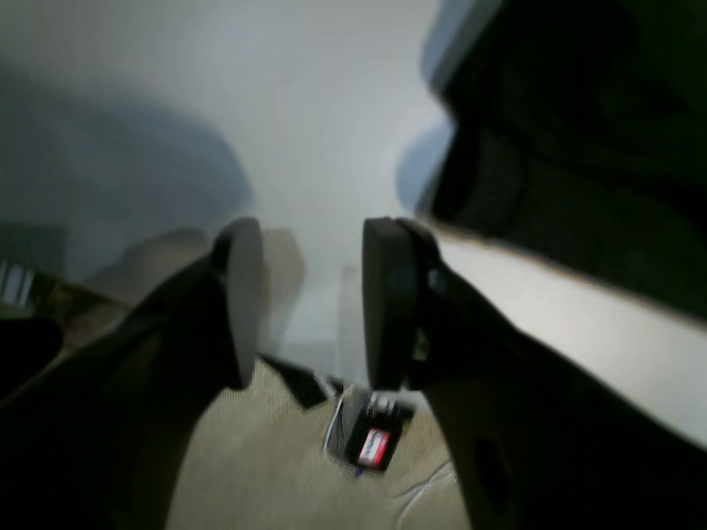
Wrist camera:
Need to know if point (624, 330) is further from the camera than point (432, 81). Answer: Yes.
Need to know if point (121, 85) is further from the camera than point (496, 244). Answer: No.
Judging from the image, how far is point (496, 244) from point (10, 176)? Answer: 191 mm.
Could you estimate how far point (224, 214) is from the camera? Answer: 153 mm.
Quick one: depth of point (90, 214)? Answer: 144 mm.
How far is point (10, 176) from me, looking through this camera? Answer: 138 mm.
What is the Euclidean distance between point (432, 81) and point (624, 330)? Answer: 138 mm.
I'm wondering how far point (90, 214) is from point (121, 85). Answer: 49 mm.
